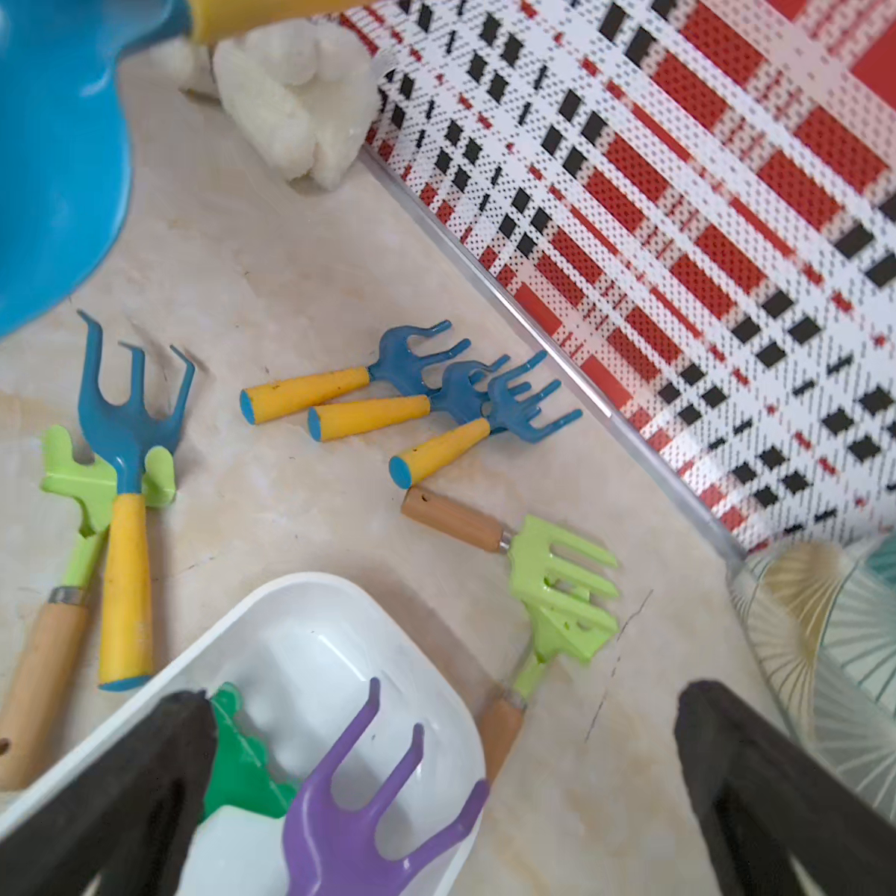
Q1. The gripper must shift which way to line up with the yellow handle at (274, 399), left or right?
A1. Left

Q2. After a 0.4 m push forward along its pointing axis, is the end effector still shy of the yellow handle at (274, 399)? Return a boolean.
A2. False

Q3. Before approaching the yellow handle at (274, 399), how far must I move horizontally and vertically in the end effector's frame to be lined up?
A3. 0.128 m left, 0.055 m down

